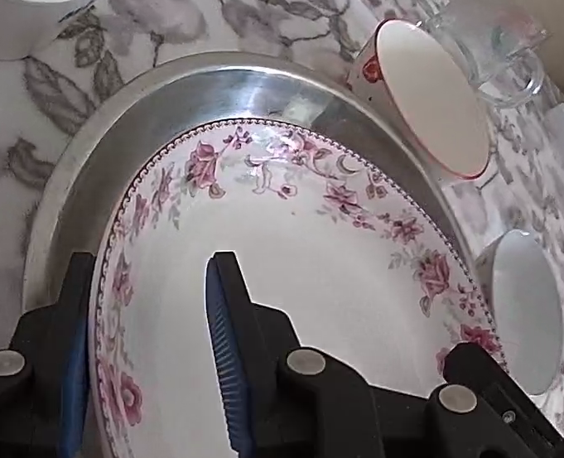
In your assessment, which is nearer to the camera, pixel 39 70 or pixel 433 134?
pixel 39 70

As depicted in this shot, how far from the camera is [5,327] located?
17.4 cm

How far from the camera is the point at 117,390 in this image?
10.8 centimetres

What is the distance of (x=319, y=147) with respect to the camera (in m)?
0.195

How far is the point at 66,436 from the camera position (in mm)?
69

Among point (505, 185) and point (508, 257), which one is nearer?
point (508, 257)

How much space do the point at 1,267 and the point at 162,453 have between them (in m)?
0.110

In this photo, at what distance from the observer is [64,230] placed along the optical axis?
0.455 ft

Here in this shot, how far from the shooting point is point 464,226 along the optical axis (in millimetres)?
385

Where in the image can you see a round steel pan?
(217, 89)

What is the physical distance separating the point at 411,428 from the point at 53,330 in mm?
67

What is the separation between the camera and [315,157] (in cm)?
19.6

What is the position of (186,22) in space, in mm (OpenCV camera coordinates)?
(-54, -121, 279)

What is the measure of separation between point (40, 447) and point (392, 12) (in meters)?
0.443

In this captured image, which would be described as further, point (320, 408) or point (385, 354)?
point (385, 354)

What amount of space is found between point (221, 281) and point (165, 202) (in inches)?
1.59

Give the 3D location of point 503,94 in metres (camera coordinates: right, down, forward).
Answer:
(0.262, -0.137, 0.533)

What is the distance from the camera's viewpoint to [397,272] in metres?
0.218
